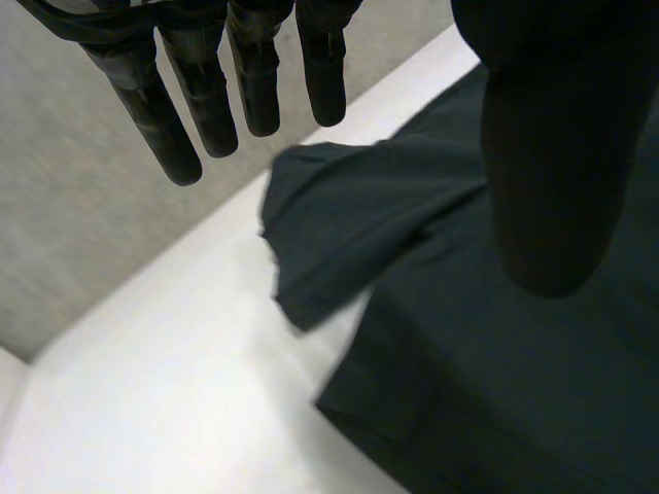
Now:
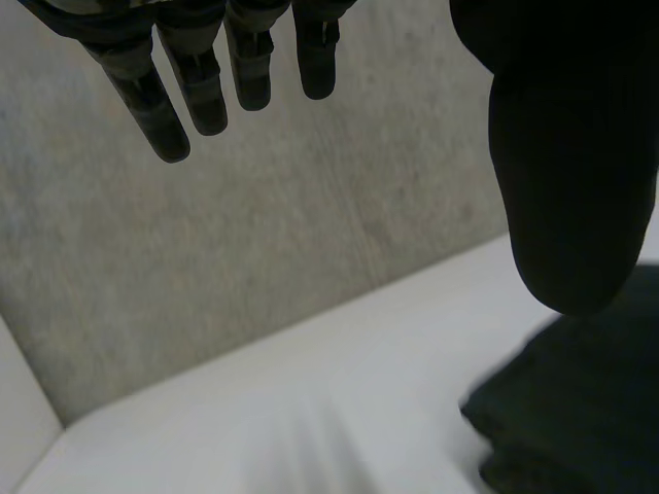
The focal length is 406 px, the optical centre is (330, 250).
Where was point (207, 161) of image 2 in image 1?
[64, 66]
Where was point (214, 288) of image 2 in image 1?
[124, 198]
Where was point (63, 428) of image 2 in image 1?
[27, 364]
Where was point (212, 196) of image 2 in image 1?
[85, 104]
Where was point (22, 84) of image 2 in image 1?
out of view
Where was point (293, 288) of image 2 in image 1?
[202, 178]
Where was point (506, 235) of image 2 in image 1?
[383, 80]
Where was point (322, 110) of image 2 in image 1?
out of view
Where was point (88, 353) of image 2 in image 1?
[20, 293]
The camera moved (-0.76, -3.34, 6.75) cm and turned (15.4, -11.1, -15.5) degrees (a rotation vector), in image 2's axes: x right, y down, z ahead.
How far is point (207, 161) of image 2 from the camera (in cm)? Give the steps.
Match in image 1: (64, 66)
Lens distortion: small
Corrected for the turn = (64, 66) rotated by (-15.4, 11.1, 15.5) degrees = (216, 152)
Shift in x = 216 - 207 = 9 px, too small to triangulate
Estimated depth ≈ 65.9 cm
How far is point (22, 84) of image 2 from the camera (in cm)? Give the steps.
Match in image 1: out of view, so can't triangulate
Estimated depth ≈ 59.3 cm
